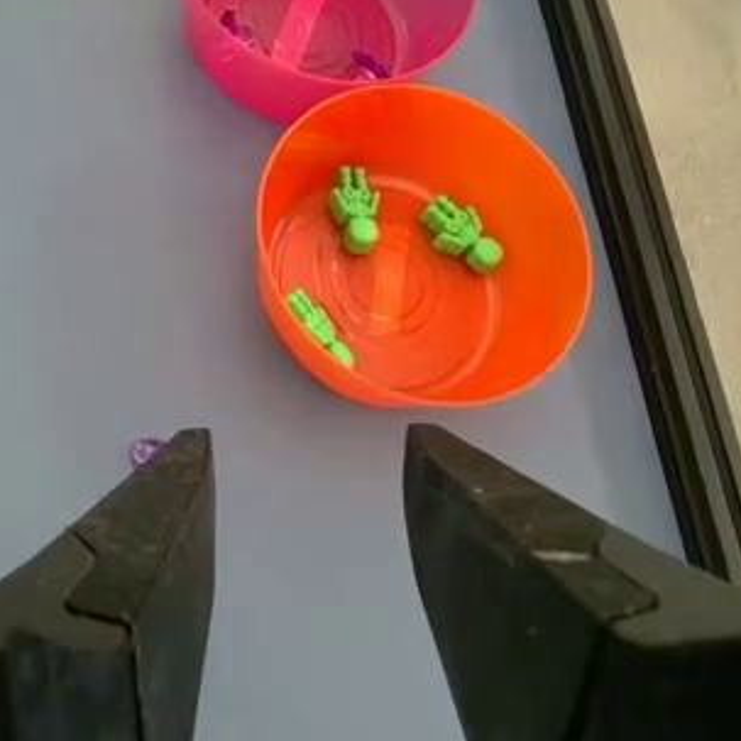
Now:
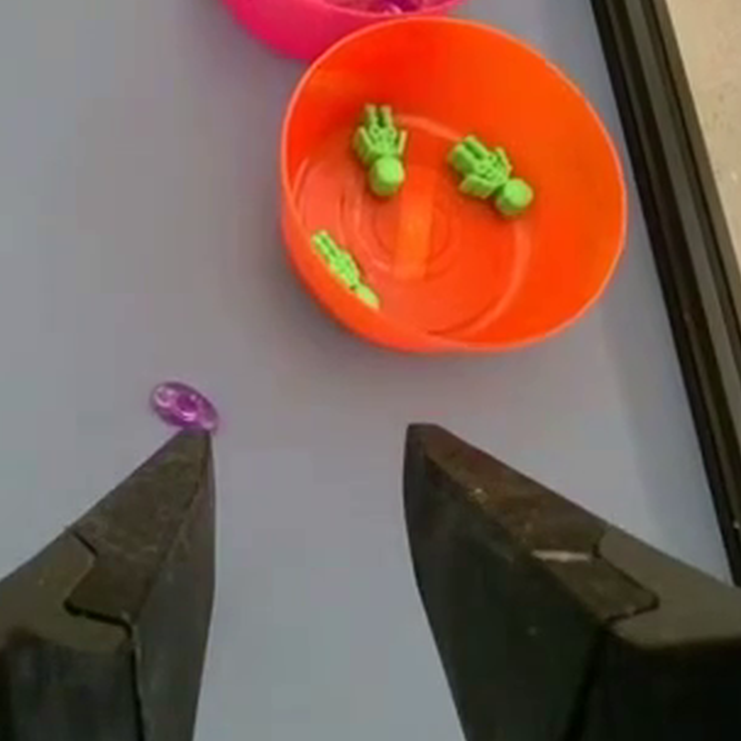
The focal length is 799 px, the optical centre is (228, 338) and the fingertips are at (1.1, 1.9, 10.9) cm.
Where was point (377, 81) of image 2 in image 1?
[352, 144]
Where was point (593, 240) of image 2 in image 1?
[560, 297]
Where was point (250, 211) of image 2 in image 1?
[228, 271]
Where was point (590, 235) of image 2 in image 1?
[558, 292]
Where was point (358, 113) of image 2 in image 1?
[333, 175]
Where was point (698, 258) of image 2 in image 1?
[662, 309]
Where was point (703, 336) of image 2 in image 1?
[670, 388]
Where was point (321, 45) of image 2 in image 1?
[297, 109]
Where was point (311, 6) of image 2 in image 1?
[286, 73]
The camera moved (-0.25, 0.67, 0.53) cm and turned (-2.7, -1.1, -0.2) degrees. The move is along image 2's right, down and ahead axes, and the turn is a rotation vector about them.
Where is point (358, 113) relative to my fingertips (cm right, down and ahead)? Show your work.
Same point in image 1: (333, 175)
Lens distortion: small
With the camera's turn undone = (333, 175) rotated by (2.7, 1.1, 0.2) degrees = (351, 135)
Shift in y = 135 - 113 = 22 px
Pixels from centre = 135 - 338 = -203 px
Depth = (focal length * move down - pixels from centre * move ahead) / shift = (799 * 0.67 - (-203) * 0.53) / 22 = (535.33 - (-107.59)) / 22 = 642.92 / 22 = 29.2 cm
Right of the camera = (x - centre x) * depth / focal length = (358 - 228) * 29.2 / 799 = 4.8 cm
Down from the camera = (y - centre y) * depth / focal length = (113 - 338) * 29.2 / 799 = -8.2 cm
From the fingertips = (right, down, depth) - fingertips = (4.8, -8.2, 29.2) - (1.1, 1.9, 10.9) = (3.7, -10.1, 18.3) cm
Between the fingers? no
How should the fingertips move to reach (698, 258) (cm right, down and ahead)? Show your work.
Same point in image 1: (662, 309)
Lens distortion: small, but the point shifts too little to triangulate reliably
Depth by eye ≈ 29.8 cm
Right of the camera ≈ 17.7 cm
Down from the camera ≈ -3.1 cm
From the fingertips = (right, down, depth) - fingertips = (17.7, -3.1, 29.8) - (1.1, 1.9, 10.9) = (16.6, -5.0, 18.9) cm
Between the fingers? no
